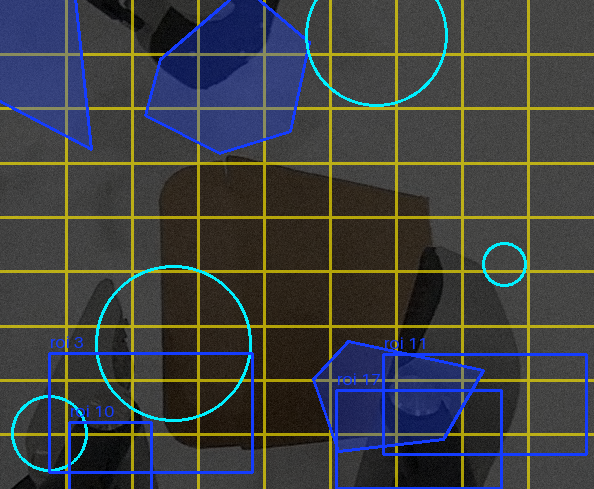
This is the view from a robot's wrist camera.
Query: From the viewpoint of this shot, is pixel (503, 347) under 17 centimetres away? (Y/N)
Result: Y
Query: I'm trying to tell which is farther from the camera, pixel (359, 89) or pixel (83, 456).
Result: Pixel (359, 89)
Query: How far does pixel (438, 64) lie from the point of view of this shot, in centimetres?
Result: 29.8 centimetres
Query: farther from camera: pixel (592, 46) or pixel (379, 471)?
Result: Pixel (592, 46)
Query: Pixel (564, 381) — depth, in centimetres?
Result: 25.1 centimetres
